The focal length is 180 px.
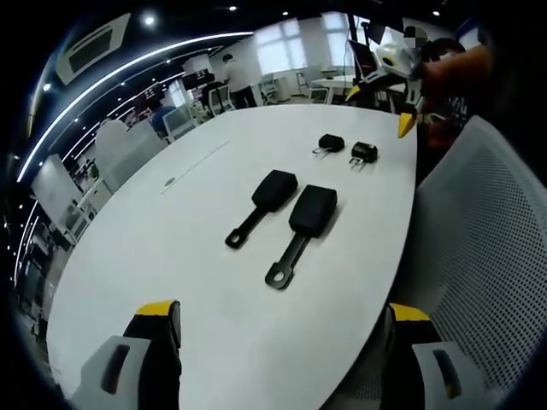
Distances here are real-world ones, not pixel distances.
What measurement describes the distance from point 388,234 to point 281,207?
0.554 feet

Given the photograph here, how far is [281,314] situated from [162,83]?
14.463ft

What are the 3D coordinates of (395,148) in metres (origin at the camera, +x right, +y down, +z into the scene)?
(0.276, -0.170, 0.356)

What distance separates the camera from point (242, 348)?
15.9cm

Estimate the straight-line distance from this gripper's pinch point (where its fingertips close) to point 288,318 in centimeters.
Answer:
8.0

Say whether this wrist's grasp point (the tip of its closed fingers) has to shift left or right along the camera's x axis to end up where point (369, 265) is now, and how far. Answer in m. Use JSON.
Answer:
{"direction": "right", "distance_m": 0.103}

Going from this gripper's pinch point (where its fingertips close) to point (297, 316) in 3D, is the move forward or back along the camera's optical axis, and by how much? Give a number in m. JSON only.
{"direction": "forward", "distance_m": 0.061}

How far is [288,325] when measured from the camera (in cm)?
17.1

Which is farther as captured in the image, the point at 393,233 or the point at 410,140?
the point at 410,140

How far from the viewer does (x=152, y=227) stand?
329 mm

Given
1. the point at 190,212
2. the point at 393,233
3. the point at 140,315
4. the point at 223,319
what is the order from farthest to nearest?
the point at 190,212, the point at 393,233, the point at 223,319, the point at 140,315

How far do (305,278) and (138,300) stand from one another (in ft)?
0.935

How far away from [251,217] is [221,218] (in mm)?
63

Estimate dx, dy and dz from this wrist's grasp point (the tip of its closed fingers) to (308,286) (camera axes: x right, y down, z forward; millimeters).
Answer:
(28, 21, 82)

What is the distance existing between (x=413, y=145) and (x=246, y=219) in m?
0.450

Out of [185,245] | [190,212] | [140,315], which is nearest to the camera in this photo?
[140,315]

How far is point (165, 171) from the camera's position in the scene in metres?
0.529

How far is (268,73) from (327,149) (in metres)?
4.077

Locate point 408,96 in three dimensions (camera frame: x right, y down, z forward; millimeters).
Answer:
(230, -220, 214)

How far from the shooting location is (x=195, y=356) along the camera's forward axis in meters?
0.154

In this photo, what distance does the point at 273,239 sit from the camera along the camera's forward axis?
25.2cm

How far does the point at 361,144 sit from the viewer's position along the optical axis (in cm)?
33.9

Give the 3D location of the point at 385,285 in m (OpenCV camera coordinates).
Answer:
(0.120, 0.079, 0.174)

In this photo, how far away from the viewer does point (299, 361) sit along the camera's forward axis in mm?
141

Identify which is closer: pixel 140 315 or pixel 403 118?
pixel 140 315

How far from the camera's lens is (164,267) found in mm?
252
